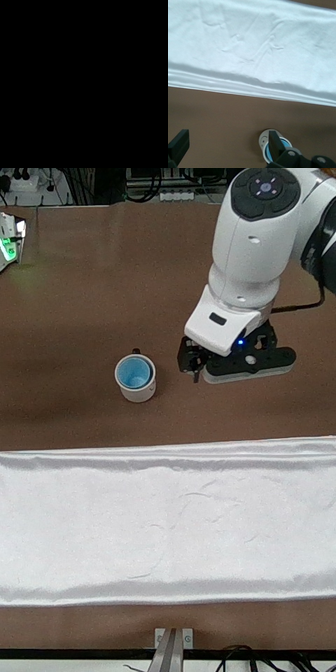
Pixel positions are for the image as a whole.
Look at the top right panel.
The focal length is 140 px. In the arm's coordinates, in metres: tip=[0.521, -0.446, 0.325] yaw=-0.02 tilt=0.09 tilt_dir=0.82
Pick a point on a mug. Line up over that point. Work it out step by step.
Mug: pixel (262, 140)
Where the gripper would land: (229, 101)
Error right in the image ≈ 0.110 m
Error up in the image ≈ -0.133 m
Image right, in the arm's axes = (cos(yaw), sin(yaw)) = (cos(-0.02), sin(-0.02)) = (1.000, -0.020)
Image up, in the arm's axes = (-sin(yaw), cos(yaw)) = (0.020, 1.000)
Move = error right × image right + error up × image up = 0.110 × (1.000, -0.020) + (-0.133) × (0.020, 1.000) = (0.107, -0.135) m
New position = tip + move = (0.521, -0.446) + (0.107, -0.135) = (0.628, -0.581) m
Distance to move = √(0.107² + (-0.135)²) = 0.172 m
Lined up already (within 0.02 m)? 0.172 ≥ 0.02, so no
